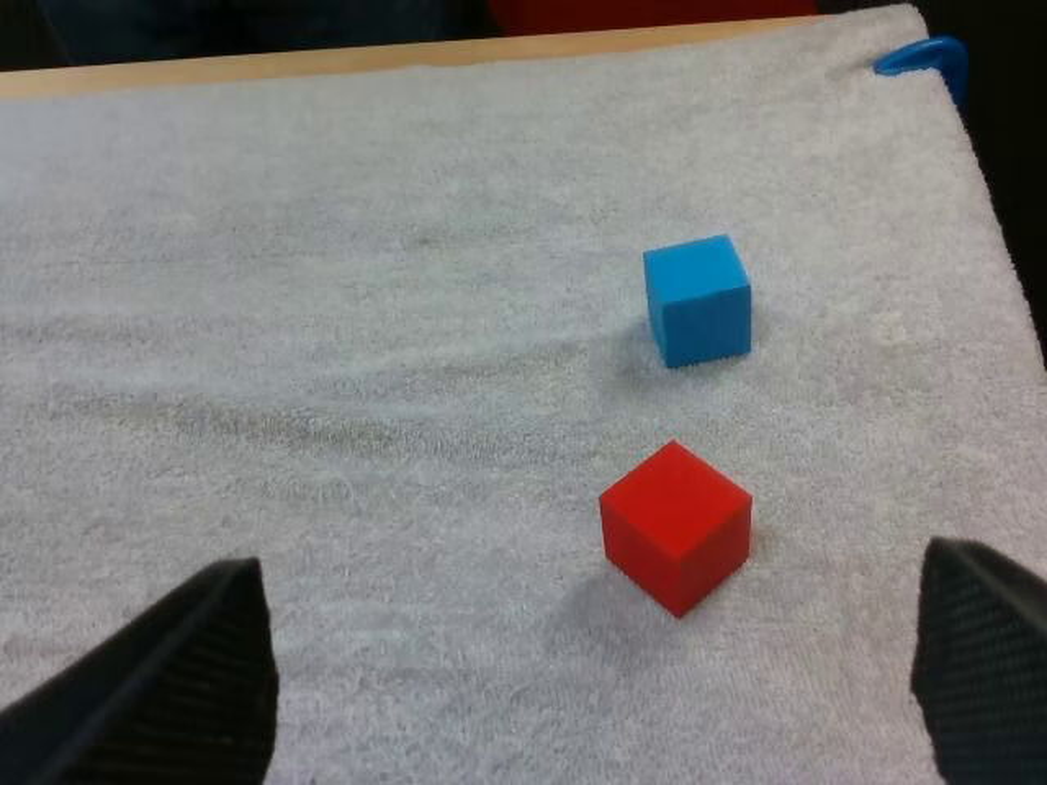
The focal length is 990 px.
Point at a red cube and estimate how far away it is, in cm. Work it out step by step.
Location: (674, 515)
Edge pixels: (622, 478), (731, 572)
Size in pixels = √((731 − 622)² + (572 − 478)²) = 144 px
Actual size ≈ 5.4 cm
Depth = focal length × actual size ÷ size in pixels = 990 × 5.4 ÷ 144 = 37.1 cm
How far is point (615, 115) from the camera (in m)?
0.619
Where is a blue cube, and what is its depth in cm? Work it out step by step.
Location: (699, 295)
Edge pixels: (687, 244), (711, 359)
Size in pixels = √((711 − 687)² + (359 − 244)²) = 117 px
Actual size ≈ 5.4 cm
Depth = focal length × actual size ÷ size in pixels = 990 × 5.4 ÷ 117 = 45.7 cm
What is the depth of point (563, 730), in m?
0.343
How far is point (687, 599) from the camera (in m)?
0.363
